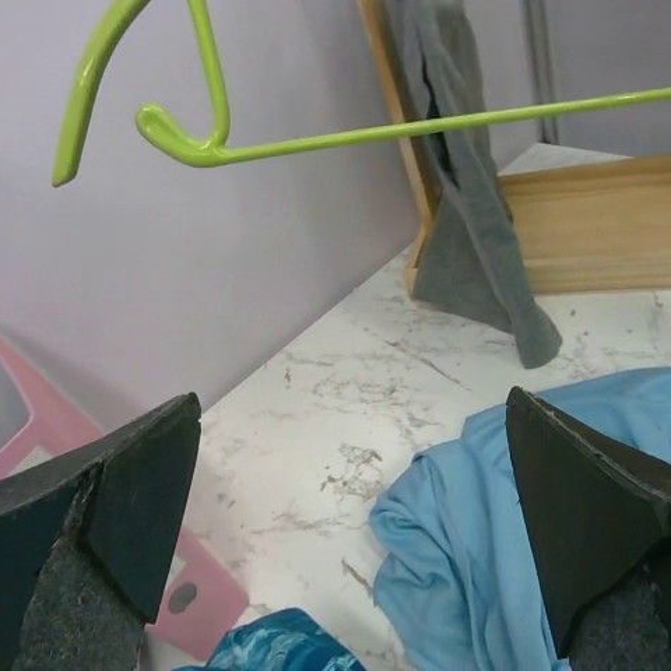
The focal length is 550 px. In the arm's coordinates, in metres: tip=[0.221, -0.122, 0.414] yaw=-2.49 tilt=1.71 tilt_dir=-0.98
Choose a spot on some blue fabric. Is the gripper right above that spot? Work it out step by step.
Blue fabric: pixel (456, 586)
Going straight down, the gripper lands: below the picture
Offset right in the picture ≈ -0.049 m
Offset up in the picture ≈ 0.114 m
Picture right, in the arm's axes = (cos(yaw), sin(yaw)) = (cos(-2.49), sin(-2.49)) = (-0.795, -0.606)
Picture up, in the arm's axes = (-sin(yaw), cos(yaw)) = (0.606, -0.795)
Move = offset right × picture right + offset up × picture up = -0.049 × (-0.795, -0.606) + 0.114 × (0.606, -0.795) = (0.108, -0.061) m
Goal = tip + move = (0.221, -0.122) + (0.108, -0.061) = (0.329, -0.183) m
Length of the move = √(0.108² + (-0.061)²) = 0.124 m
Lined up (within 0.02 m)? 0.124 ≥ 0.02, so no
